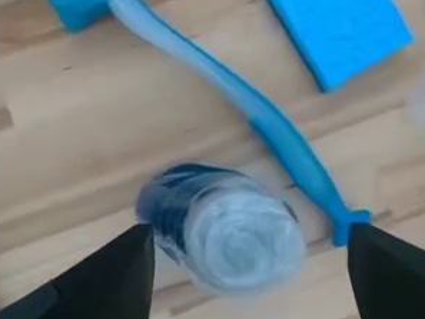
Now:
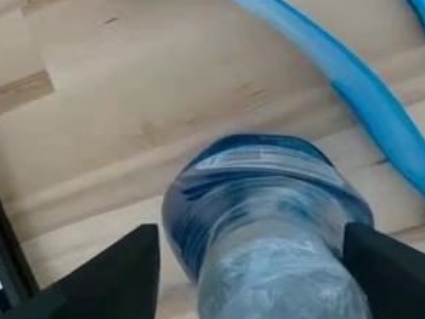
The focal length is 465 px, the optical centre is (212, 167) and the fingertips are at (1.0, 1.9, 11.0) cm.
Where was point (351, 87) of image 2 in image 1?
[265, 124]
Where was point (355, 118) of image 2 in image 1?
[268, 149]
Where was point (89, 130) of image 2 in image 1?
[43, 160]
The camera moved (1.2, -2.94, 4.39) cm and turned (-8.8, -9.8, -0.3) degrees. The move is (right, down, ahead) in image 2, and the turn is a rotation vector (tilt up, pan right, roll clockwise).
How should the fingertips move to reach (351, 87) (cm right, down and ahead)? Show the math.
Match in image 1: (265, 124)
Lens distortion: small
With the camera's turn undone = (265, 124) rotated by (8.8, 9.8, 0.3) degrees = (351, 48)
Shift in y = 48 - 87 = -39 px
Pixels from centre = 48 - 167 = -119 px
Depth = (focal length * move down - pixels from centre * move ahead) / shift = (465 * (-2.94) - (-119) * 4.39) / (-39) = (-1367.1 - (-522.41)) / (-39) = -844.69 / (-39) = 21.7 cm
Right of the camera = (x - centre x) * depth / focal length = (351 - 212) * 21.7 / 465 = 6.5 cm
Down from the camera = (y - centre y) * depth / focal length = (87 - 167) * 21.7 / 465 = -3.7 cm
From the fingertips = (right, down, depth) - fingertips = (6.5, -3.7, 21.7) - (1.0, 1.9, 11.0) = (5.5, -5.6, 10.7) cm
If I closed now, would that point be between the fingertips? no
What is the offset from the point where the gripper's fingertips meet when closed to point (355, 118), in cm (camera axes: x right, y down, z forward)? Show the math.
Match in image 1: (268, 149)
Lens distortion: small
With the camera's turn undone = (268, 149) rotated by (8.8, 9.8, 0.3) degrees = (354, 75)
Shift in y = 75 - 118 = -43 px
Pixels from centre = 75 - 167 = -92 px
Depth = (focal length * move down - pixels from centre * move ahead) / shift = (465 * (-2.94) - (-92) * 4.39) / (-43) = (-1367.1 - (-403.88)) / (-43) = -963.22 / (-43) = 22.4 cm
Right of the camera = (x - centre x) * depth / focal length = (355 - 212) * 22.4 / 465 = 6.9 cm
Down from the camera = (y - centre y) * depth / focal length = (118 - 167) * 22.4 / 465 = -2.4 cm
From the fingertips = (right, down, depth) - fingertips = (6.9, -2.4, 22.4) - (1.0, 1.9, 11.0) = (5.9, -4.3, 11.4) cm
If I closed now, would that point be between the fingertips? no
